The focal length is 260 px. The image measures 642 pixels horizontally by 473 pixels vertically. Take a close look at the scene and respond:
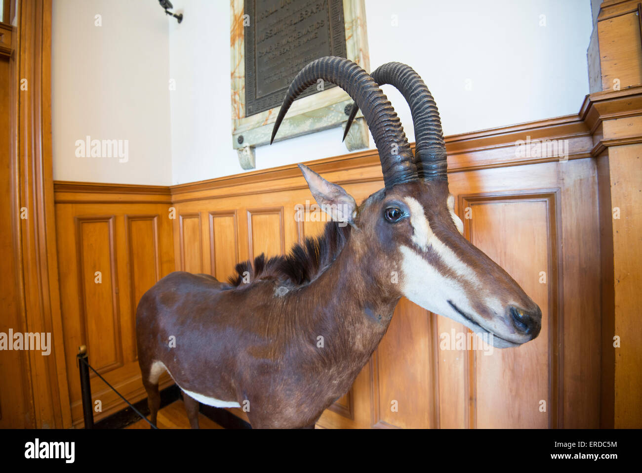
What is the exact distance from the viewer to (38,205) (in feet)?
6.26

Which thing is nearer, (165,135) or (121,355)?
(121,355)

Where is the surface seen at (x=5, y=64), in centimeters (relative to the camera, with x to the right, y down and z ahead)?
(-225, -122, 187)

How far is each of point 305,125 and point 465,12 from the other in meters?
1.06

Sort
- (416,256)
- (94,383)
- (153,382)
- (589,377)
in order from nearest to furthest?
(416,256)
(589,377)
(153,382)
(94,383)

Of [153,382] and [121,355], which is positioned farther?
[121,355]

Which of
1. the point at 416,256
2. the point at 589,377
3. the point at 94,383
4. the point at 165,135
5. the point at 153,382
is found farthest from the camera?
the point at 165,135

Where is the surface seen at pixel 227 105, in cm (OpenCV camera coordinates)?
(-87, -122, 244)

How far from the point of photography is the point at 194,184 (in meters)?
2.58

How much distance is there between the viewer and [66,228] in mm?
2096

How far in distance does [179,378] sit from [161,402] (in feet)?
5.48

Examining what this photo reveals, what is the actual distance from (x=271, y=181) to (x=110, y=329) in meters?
1.95

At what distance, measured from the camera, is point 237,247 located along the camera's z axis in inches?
90.1

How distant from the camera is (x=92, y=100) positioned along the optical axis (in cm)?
229

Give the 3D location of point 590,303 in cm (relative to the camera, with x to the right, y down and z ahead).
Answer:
(117, 29, 114)

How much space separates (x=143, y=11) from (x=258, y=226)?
2556 millimetres

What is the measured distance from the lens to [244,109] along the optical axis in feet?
7.45

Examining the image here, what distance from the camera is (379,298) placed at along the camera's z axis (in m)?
0.94

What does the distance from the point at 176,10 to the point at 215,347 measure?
347 cm

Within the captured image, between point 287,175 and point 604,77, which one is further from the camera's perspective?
point 287,175

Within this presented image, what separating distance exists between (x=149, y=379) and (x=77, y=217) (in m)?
1.50

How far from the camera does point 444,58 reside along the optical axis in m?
1.41
